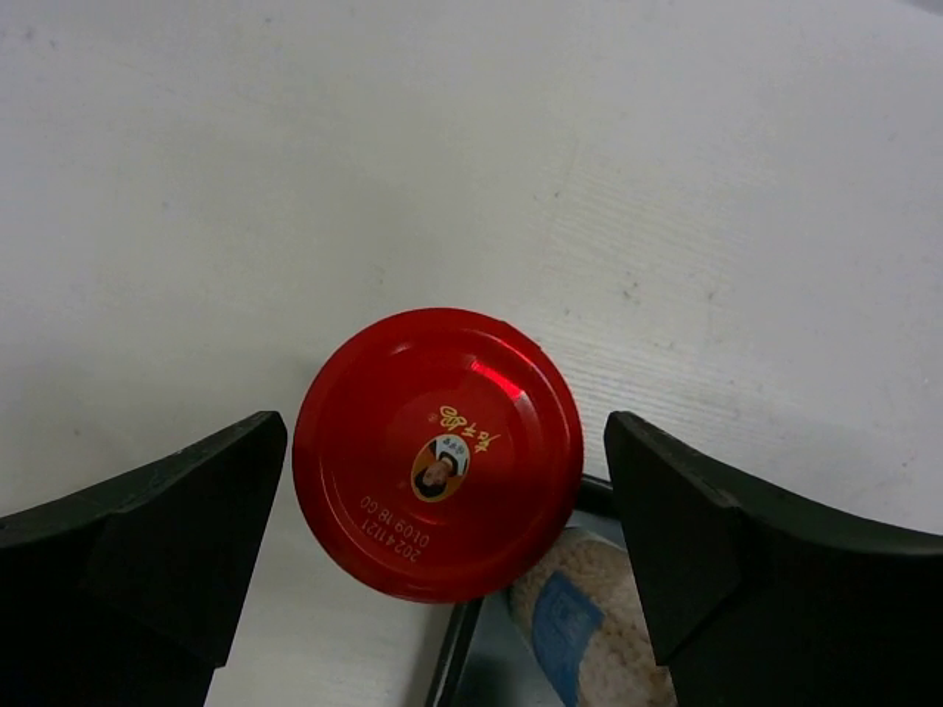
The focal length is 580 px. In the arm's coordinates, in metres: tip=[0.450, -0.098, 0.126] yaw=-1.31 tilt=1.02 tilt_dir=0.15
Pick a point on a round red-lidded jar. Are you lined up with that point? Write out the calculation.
Round red-lidded jar: pixel (436, 452)
Spot straight below the gripper: (442, 425)
Gap right in the picture ~ -0.004 m
Gap up in the picture ~ -0.007 m
Picture right, in the arm's axes = (cos(yaw), sin(yaw)) = (cos(-1.31), sin(-1.31)) = (0.258, -0.966)
Picture up, in the arm's axes = (-sin(yaw), cos(yaw)) = (0.966, 0.258)
Move = gap right * picture right + gap up * picture up = -0.004 * (0.258, -0.966) + (-0.007) * (0.966, 0.258) = (-0.008, 0.002) m
Goal = tip + move = (0.450, -0.098) + (-0.008, 0.002) = (0.442, -0.096) m
Distance to move = sqrt((-0.008)**2 + 0.002**2) = 0.008 m
Lined up (within 0.02 m)? 0.008 < 0.02, so yes
